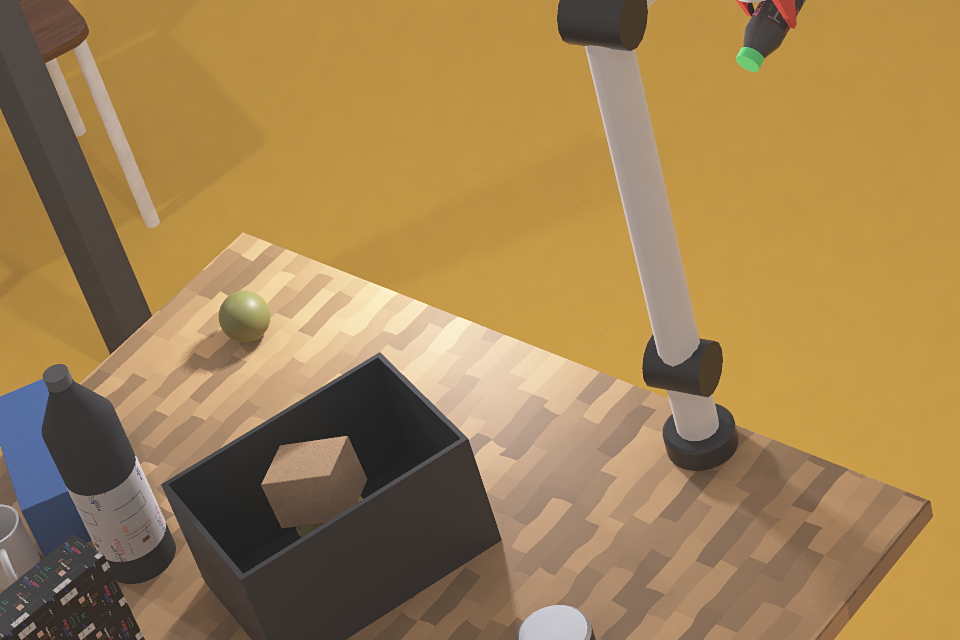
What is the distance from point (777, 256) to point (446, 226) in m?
0.627

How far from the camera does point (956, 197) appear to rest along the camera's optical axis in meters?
4.432

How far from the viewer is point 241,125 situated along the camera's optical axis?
5.062 m

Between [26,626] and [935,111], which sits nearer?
[26,626]

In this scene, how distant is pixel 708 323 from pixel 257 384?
1.224 meters

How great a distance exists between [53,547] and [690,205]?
1.738 m

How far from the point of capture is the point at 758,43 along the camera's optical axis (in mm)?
3013

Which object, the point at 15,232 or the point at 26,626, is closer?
the point at 26,626

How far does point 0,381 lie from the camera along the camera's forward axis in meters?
4.657

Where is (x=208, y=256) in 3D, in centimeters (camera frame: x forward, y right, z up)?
(478.4, -49.9, 11.7)

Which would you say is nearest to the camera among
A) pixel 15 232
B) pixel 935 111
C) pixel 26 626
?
pixel 26 626

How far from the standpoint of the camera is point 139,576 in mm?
3097

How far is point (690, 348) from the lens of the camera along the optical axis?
292.5 cm

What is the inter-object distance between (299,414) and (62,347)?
1.753 metres

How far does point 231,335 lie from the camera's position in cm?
335.3

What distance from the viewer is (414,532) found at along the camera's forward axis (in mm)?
2936

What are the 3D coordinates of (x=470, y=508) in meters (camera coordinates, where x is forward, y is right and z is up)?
(2.966, -0.011, -0.215)
